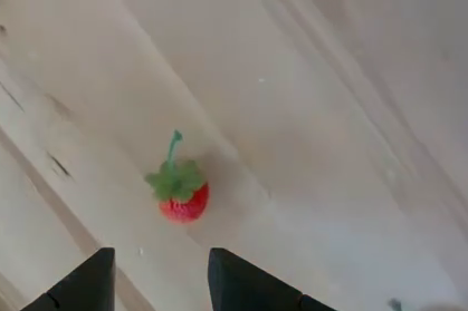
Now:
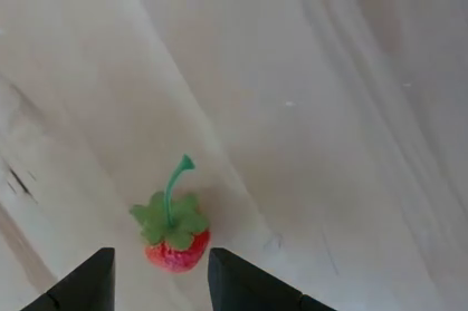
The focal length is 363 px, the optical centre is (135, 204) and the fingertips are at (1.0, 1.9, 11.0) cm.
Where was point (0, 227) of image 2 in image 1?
[50, 203]
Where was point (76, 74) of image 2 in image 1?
[92, 80]
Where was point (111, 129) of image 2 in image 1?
[122, 119]
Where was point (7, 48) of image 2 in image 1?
[40, 67]
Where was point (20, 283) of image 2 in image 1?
[69, 245]
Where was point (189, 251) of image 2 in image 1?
[192, 203]
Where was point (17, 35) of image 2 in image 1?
[46, 56]
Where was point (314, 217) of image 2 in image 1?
[295, 171]
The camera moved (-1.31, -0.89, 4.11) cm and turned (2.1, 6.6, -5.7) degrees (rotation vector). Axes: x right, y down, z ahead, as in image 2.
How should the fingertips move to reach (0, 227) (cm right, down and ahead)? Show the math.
In image 1: (50, 203)
Lens distortion: small
With the camera's turn undone = (50, 203) rotated by (-2.1, -6.6, 5.7) degrees = (4, 206)
Shift in y = 206 - 227 = -21 px
Pixels from centre = 206 - 204 = 2 px
Depth = (focal length * move down - pixels from centre * move ahead) / shift = (363 * (-0.89) - 2 * 4.11) / (-21) = (-323.07 - 8.22) / (-21) = -331.29 / (-21) = 15.8 cm
Right of the camera = (x - centre x) * depth / focal length = (0 - 135) * 15.8 / 363 = -5.9 cm
Down from the camera = (y - centre y) * depth / focal length = (227 - 204) * 15.8 / 363 = 1.0 cm
From the fingertips = (right, down, depth) - fingertips = (-5.9, 1.0, 15.8) - (1.0, 1.9, 11.0) = (-6.9, -0.9, 4.8) cm
Would the fingertips close on that exact spot? no
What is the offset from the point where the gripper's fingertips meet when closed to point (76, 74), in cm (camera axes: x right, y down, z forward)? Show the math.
In image 1: (92, 80)
Lens distortion: small
With the camera's turn undone = (92, 80) rotated by (-2.1, -6.6, 5.7) degrees = (62, 87)
Shift in x = 62 - 76 = -14 px
Pixels from centre = 62 - 135 = -73 px
Depth = (focal length * move right - pixels from centre * move ahead) / shift = (363 * (-1.31) - (-73) * 4.11) / (-14) = (-475.53 - (-300.03)) / (-14) = -175.5 / (-14) = 12.5 cm
Right of the camera = (x - centre x) * depth / focal length = (76 - 135) * 12.5 / 363 = -2.0 cm
Down from the camera = (y - centre y) * depth / focal length = (74 - 204) * 12.5 / 363 = -4.5 cm
From the fingertips = (right, down, depth) - fingertips = (-2.0, -4.5, 12.5) - (1.0, 1.9, 11.0) = (-3.0, -6.4, 1.5) cm
Would the fingertips close on that exact spot? no
